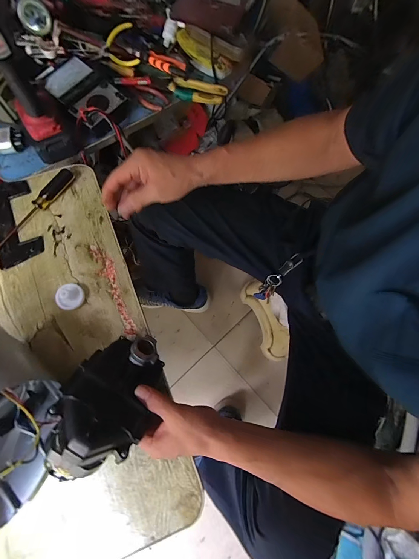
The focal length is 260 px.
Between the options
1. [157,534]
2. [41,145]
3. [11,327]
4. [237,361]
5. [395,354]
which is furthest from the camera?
[237,361]

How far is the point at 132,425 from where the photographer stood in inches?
12.24

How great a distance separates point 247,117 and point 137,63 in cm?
43.6

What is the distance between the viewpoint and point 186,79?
0.628m

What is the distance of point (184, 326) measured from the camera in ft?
3.116

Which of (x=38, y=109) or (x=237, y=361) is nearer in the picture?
(x=38, y=109)

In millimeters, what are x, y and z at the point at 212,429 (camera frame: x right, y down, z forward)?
(4, 196, 344)

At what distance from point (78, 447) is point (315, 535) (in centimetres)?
36.2

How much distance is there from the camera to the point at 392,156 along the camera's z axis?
27.3cm

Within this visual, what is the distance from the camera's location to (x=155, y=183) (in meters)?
0.374

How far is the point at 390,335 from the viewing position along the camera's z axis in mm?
310

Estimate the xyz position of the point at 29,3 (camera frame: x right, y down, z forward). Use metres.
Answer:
(-0.377, -0.577, 0.550)

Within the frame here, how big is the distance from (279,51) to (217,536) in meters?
1.587

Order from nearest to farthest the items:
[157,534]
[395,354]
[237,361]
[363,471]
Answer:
1. [395,354]
2. [363,471]
3. [157,534]
4. [237,361]

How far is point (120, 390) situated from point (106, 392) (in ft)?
0.056

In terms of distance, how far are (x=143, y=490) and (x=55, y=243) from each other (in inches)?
17.34

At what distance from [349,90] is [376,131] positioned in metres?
1.130

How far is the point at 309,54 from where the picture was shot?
954mm

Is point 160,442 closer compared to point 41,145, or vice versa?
point 160,442

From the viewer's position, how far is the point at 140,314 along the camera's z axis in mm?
473

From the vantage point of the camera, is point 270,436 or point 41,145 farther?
point 41,145

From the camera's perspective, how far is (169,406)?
33.8cm

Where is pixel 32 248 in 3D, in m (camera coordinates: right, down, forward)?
(-0.329, -0.058, 0.489)
